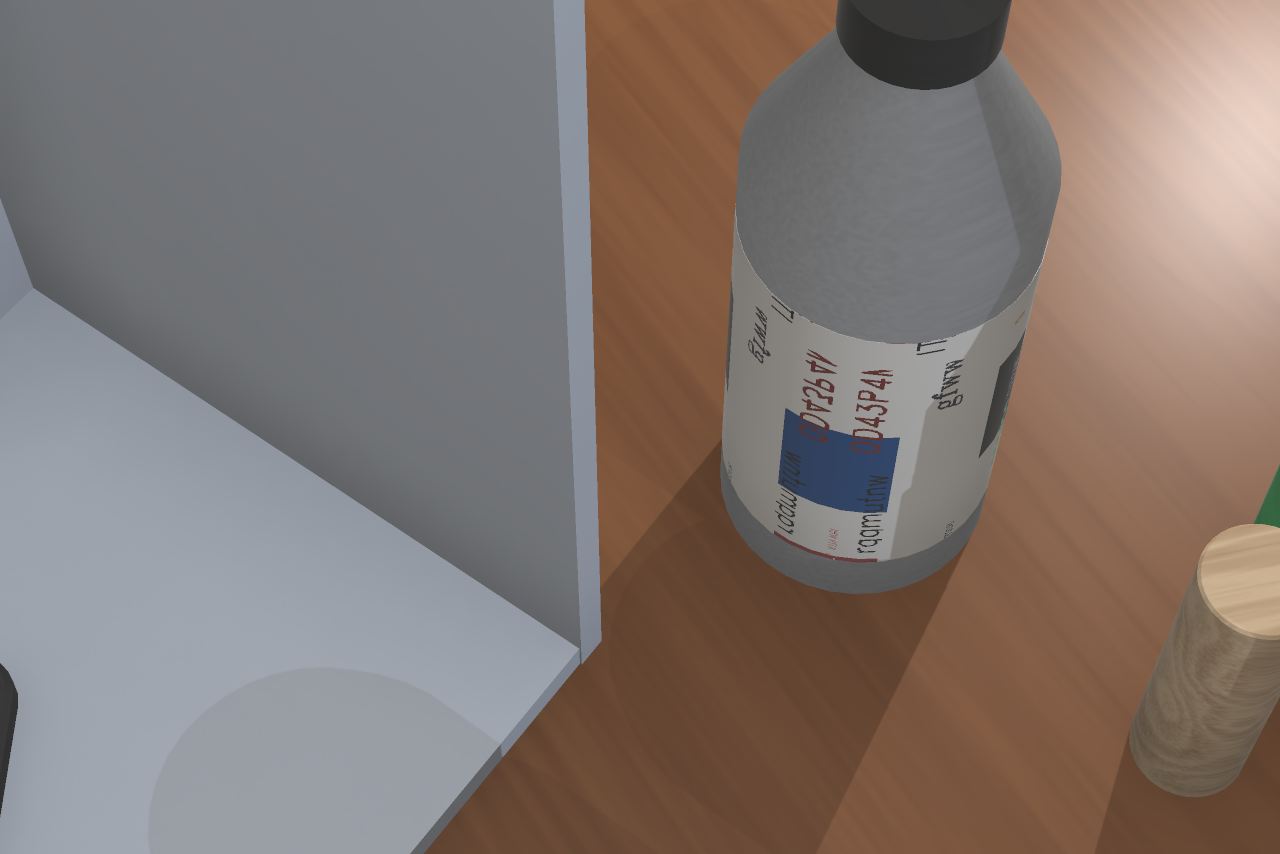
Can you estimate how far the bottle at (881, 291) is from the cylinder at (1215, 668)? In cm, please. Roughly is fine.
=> 10 cm
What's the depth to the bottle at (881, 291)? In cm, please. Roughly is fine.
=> 44 cm
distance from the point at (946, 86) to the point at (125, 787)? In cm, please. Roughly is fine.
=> 23 cm
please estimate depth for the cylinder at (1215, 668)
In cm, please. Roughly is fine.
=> 47 cm
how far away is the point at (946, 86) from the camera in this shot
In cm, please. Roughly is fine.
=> 42 cm
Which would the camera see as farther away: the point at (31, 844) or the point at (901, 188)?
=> the point at (31, 844)
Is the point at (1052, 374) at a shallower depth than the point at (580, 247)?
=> nope
